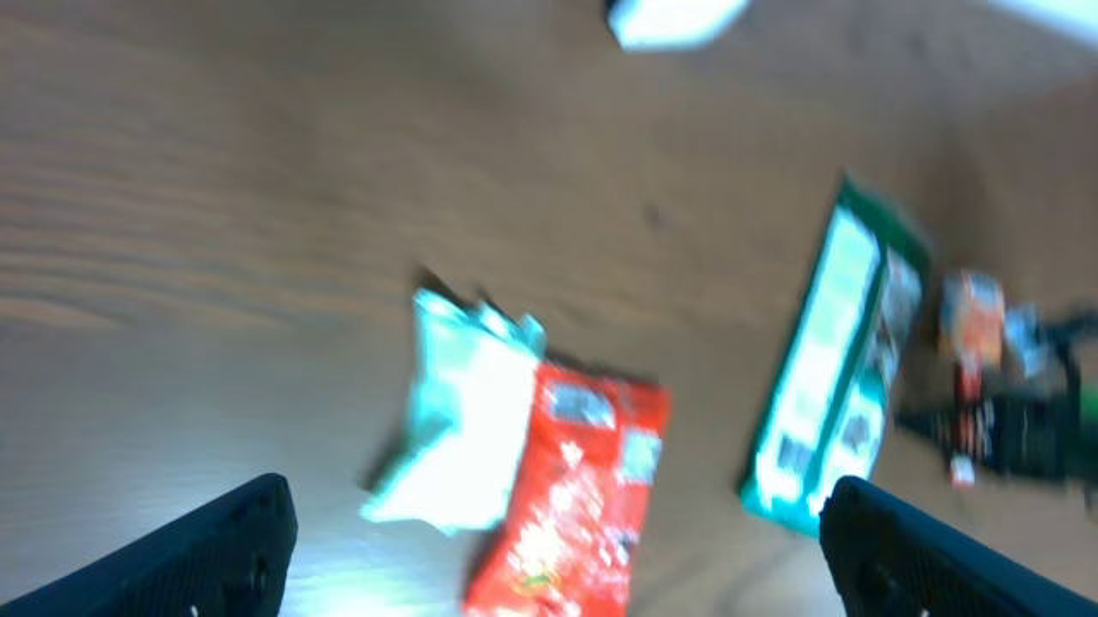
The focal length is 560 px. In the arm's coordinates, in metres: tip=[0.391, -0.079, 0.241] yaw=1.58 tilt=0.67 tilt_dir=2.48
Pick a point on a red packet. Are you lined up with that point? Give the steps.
Red packet: pixel (558, 566)
Going straight down, the gripper lands at: (356, 385)
Gap right in the image ≈ 0.118 m
Gap up in the image ≈ -0.112 m
Image right, in the arm's axes = (cos(yaw), sin(yaw)) = (cos(1.58), sin(1.58)) = (-0.009, 1.000)
Image up, in the arm's axes = (-sin(yaw), cos(yaw)) = (-1.000, -0.009)
Move = gap right * image right + gap up * image up = 0.118 * (-0.009, 1.000) + (-0.112) * (-1.000, -0.009) = (0.111, 0.119) m
Goal = tip + move = (0.391, -0.079) + (0.111, 0.119) = (0.502, 0.040) m
Distance to move = sqrt(0.111^2 + 0.119^2) = 0.163 m
Lined up (within 0.02 m)? 0.163 >= 0.02, so no
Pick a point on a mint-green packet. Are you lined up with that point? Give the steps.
Mint-green packet: pixel (817, 439)
Going straight down, the gripper lands at: (356, 385)
Gap right in the image ≈ 0.363 m
Gap up in the image ≈ -0.052 m
Image right, in the arm's axes = (cos(yaw), sin(yaw)) = (cos(1.58), sin(1.58)) = (-0.009, 1.000)
Image up, in the arm's axes = (-sin(yaw), cos(yaw)) = (-1.000, -0.009)
Move = gap right * image right + gap up * image up = 0.363 * (-0.009, 1.000) + (-0.052) * (-1.000, -0.009) = (0.049, 0.363) m
Goal = tip + move = (0.391, -0.079) + (0.049, 0.363) = (0.440, 0.284) m
Distance to move = sqrt(0.049^2 + 0.363^2) = 0.366 m
Lined up (within 0.02 m)? 0.366 >= 0.02, so no
